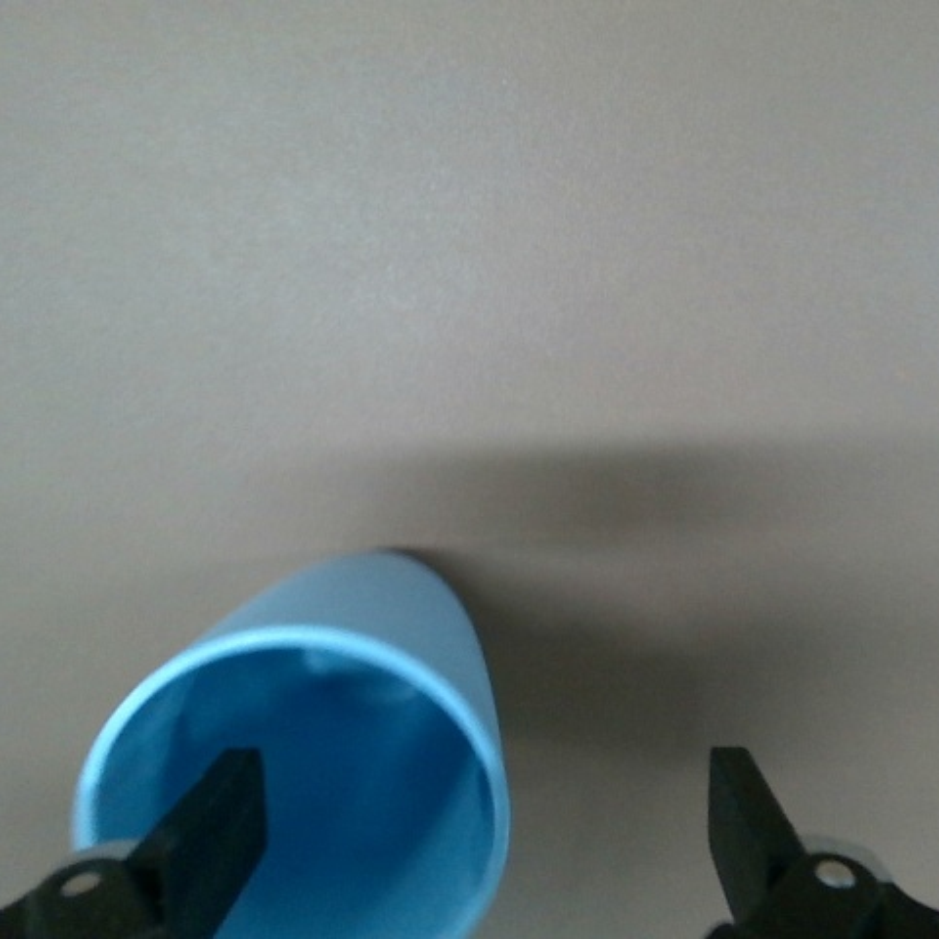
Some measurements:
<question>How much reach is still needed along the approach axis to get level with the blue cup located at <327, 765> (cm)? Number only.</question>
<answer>3.9</answer>
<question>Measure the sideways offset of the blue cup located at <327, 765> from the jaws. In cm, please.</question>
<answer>4.6 to the left</answer>
